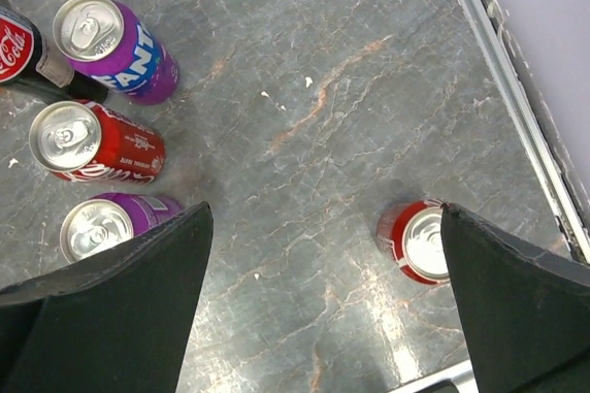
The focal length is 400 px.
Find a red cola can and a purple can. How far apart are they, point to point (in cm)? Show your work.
Red cola can: pixel (84, 141), depth ≈ 29.8 cm
Purple can: pixel (106, 43), depth ≈ 30.6 cm
Difference across the image ≈ 7.7 cm
Depth difference = 30.6 - 29.8 = 0.8 cm
Straight-line distance = √(difference across the image² + depth difference²) = √(7.7² + 0.8²) = 7.7 cm
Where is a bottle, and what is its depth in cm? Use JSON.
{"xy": [35, 69], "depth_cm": 31.7}
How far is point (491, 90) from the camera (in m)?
0.42
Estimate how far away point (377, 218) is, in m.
0.41
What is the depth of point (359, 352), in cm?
39.7
